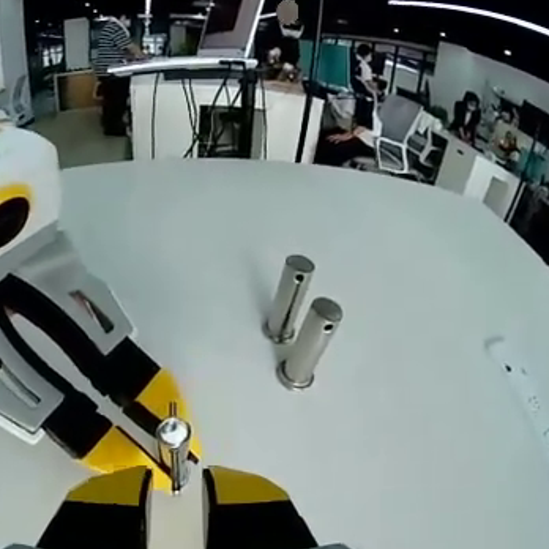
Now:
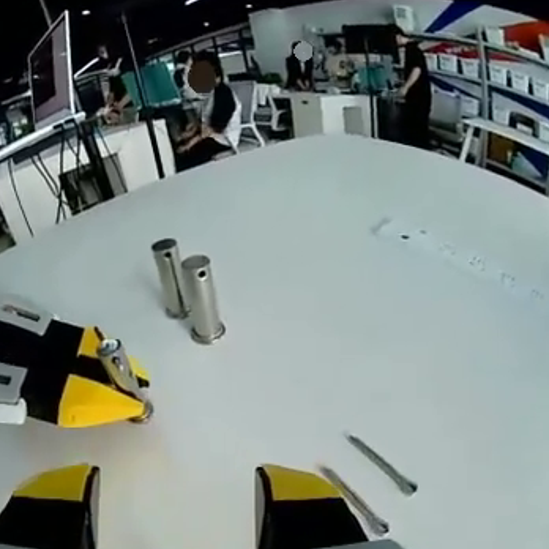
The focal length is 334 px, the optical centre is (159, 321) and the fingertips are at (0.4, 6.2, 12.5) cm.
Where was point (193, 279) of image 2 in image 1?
[316, 325]
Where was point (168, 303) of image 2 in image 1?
[270, 317]
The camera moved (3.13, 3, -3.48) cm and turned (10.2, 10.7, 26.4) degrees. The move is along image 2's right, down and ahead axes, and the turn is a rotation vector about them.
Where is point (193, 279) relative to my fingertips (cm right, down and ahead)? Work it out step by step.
Match in image 1: (316, 325)
Lens distortion: too large to triangulate
Depth ≈ 21.8 cm
Right of the camera = (x - centre x) * depth / focal length = (193 - 159) * 21.8 / 334 = 2.2 cm
Down from the camera = (y - centre y) * depth / focal length = (279 - 321) * 21.8 / 334 = -2.7 cm
From the fingertips = (right, down, depth) - fingertips = (2.2, -2.7, 21.8) - (0.4, 6.2, 12.5) = (1.8, -8.9, 9.3) cm
If I closed now, would that point be between the fingertips? no
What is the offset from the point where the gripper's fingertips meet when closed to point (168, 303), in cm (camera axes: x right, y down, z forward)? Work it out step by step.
Match in image 1: (270, 317)
Lens distortion: too large to triangulate
Depth ≈ 27.9 cm
Right of the camera = (x - centre x) * depth / focal length = (168 - 159) * 27.9 / 334 = 0.8 cm
Down from the camera = (y - centre y) * depth / focal length = (303 - 321) * 27.9 / 334 = -1.5 cm
From the fingertips = (right, down, depth) - fingertips = (0.8, -1.5, 27.9) - (0.4, 6.2, 12.5) = (0.4, -7.7, 15.4) cm
If I closed now, would that point be between the fingertips? no
